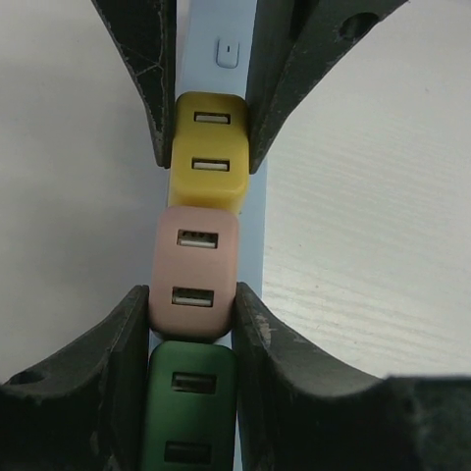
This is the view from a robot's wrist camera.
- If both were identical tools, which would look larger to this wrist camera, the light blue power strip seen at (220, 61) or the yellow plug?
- the yellow plug
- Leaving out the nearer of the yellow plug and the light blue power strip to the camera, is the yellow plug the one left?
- no
